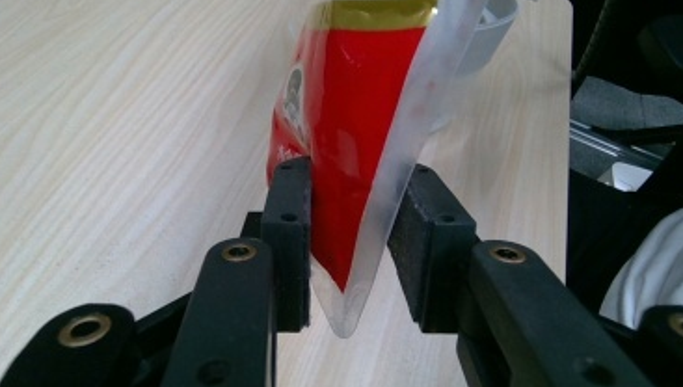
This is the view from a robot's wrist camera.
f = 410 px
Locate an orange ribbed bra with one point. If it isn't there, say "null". null
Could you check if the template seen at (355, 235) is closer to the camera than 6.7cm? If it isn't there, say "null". null
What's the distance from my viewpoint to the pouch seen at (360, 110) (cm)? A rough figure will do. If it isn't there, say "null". 9cm
